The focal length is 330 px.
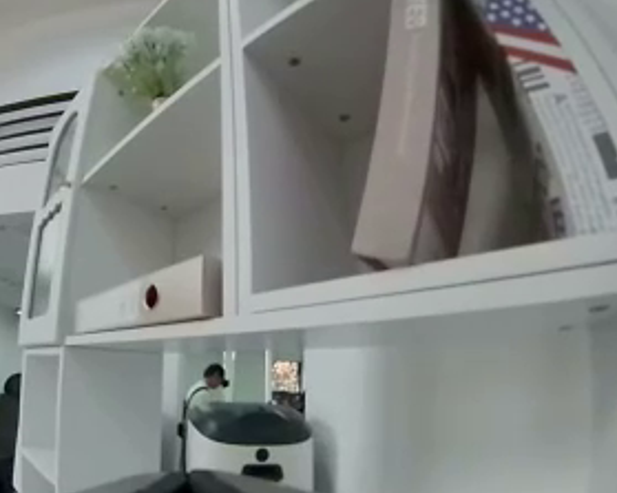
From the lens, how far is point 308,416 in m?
1.353

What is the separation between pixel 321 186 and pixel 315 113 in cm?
11.6

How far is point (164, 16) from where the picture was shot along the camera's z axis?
0.572 m

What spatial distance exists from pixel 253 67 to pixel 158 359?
555 millimetres

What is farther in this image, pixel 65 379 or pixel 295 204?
pixel 65 379

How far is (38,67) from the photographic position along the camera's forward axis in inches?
99.40

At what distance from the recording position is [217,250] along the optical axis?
2.128ft

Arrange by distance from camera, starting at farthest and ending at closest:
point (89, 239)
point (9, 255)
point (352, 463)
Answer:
1. point (9, 255)
2. point (352, 463)
3. point (89, 239)

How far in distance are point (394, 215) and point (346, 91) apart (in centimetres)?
29.9

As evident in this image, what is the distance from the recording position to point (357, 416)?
43.28 inches

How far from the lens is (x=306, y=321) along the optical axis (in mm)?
237

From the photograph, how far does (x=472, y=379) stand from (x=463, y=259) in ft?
1.775

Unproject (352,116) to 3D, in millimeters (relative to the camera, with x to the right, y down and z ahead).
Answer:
(69, -189, 499)

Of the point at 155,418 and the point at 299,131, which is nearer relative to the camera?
the point at 299,131

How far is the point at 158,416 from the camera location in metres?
0.570

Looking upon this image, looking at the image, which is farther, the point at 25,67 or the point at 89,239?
the point at 25,67

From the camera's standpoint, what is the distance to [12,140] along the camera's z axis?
7.424 feet

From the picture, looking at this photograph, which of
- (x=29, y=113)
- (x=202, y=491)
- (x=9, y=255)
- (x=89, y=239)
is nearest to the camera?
(x=202, y=491)

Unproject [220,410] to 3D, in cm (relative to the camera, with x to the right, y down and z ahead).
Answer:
(-33.7, 67.7, 124.0)

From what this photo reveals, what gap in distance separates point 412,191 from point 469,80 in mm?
211

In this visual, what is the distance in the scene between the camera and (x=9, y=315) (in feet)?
13.961

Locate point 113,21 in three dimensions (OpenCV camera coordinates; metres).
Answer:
(-1.841, -2.516, 2.871)

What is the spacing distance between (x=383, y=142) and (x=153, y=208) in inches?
23.17
